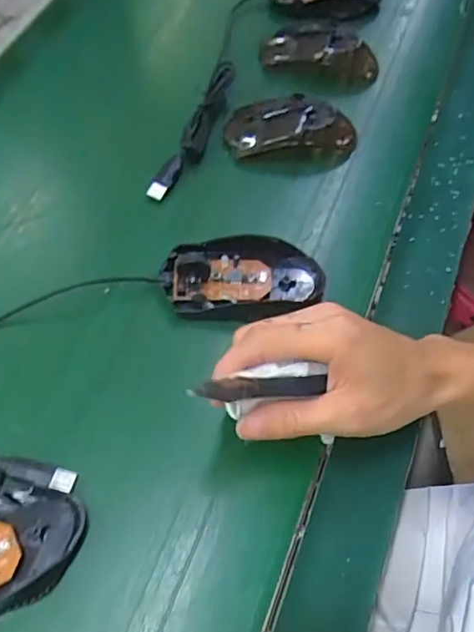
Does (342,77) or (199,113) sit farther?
(342,77)

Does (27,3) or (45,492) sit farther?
(27,3)

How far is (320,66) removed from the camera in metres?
0.527

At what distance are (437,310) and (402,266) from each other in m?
0.044

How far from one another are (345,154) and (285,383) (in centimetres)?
26.1

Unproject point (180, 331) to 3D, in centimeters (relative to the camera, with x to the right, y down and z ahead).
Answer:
(-3.9, 1.3, 38.2)

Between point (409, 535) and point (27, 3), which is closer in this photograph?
point (409, 535)

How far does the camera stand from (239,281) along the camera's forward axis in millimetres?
399

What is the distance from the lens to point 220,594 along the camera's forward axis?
0.944ft

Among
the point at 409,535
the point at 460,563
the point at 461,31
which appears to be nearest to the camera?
the point at 460,563

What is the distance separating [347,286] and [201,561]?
0.223 metres

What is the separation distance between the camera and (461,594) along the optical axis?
0.419m

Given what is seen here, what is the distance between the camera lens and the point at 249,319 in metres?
0.378

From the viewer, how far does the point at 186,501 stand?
1.046 ft

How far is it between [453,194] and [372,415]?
250 mm

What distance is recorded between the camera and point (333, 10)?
572 mm

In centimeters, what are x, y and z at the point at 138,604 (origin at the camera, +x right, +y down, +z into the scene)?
(-5.5, 16.0, 28.2)

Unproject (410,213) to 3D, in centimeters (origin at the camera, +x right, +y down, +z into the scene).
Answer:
(14.0, -7.9, 45.1)

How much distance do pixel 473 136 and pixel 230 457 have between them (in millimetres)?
360

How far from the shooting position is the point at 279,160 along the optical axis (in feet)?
1.556

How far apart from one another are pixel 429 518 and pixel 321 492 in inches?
10.35

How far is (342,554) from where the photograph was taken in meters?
0.308

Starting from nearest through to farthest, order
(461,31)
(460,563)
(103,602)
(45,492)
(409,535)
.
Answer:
(103,602), (45,492), (460,563), (409,535), (461,31)
